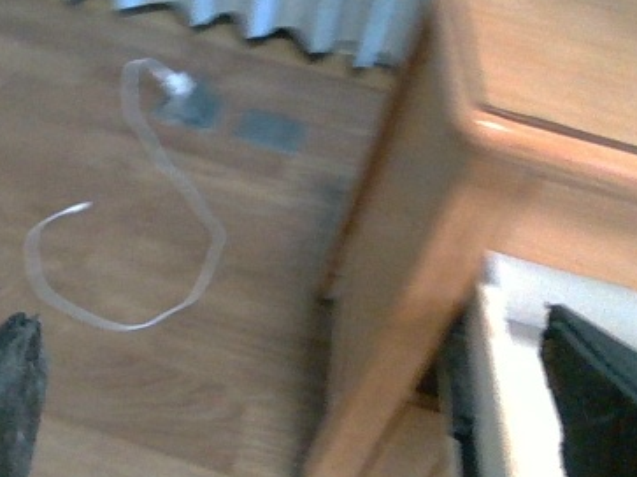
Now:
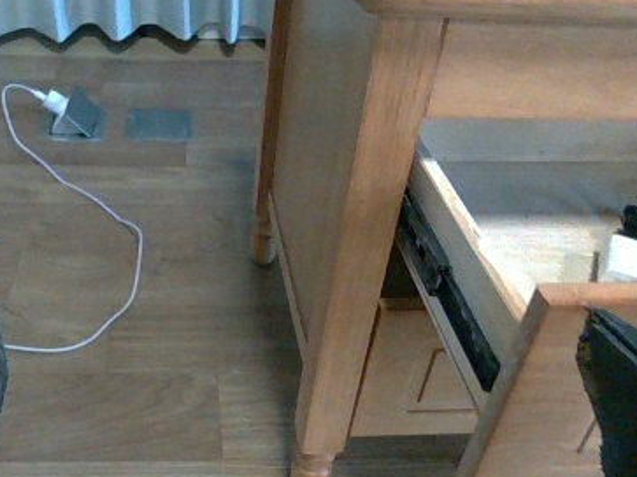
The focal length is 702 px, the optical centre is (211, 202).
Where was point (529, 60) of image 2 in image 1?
[609, 229]
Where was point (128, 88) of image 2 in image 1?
[250, 87]
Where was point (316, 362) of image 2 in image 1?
[336, 426]
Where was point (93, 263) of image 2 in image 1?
[169, 253]
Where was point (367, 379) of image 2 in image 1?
[379, 456]
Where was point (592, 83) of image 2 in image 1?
out of view
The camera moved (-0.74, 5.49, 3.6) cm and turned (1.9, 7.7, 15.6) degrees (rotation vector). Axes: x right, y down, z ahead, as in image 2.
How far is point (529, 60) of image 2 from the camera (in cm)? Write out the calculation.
Same point in image 1: (609, 229)
Lens distortion: small
With the camera's turn undone = (609, 229) rotated by (-1.9, -7.7, -15.6) degrees = (490, 161)
Shift in y = 161 − 60 = 101 px
Pixels from centre = 161 − 202 = -41 px
Depth = (focal length × move down − pixels from centre × move ahead) ÷ shift = (702 × 5.49 − (-41) × 3.6) ÷ 101 = (3853.98 − (-147.6)) ÷ 101 = 4001.58 ÷ 101 = 39.6 cm
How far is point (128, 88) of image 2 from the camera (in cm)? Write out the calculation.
Same point in image 1: (250, 87)
Lens distortion: small
With the camera's turn undone = (250, 87) rotated by (-1.9, -7.7, -15.6) degrees = (127, 117)
Shift in y = 117 − 88 = 29 px
Pixels from centre = 117 − 202 = -85 px
Depth = (focal length × move down − pixels from centre × move ahead) ÷ shift = (702 × 5.49 − (-85) × 3.6) ÷ 29 = (3853.98 − (-306)) ÷ 29 = 4159.98 ÷ 29 = 143.4 cm
